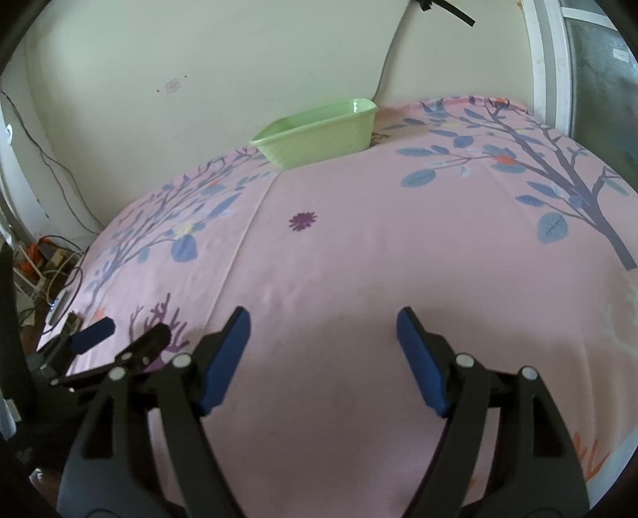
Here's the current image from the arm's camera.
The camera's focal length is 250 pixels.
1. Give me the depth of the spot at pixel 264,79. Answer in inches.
14.2 in
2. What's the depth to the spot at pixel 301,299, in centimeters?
15.4 cm
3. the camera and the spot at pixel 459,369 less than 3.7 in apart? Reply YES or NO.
YES
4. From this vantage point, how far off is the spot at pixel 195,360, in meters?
0.070 m
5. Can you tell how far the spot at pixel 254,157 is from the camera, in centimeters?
42.6 cm
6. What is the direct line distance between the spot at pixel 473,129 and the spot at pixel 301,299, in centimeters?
33.9 cm
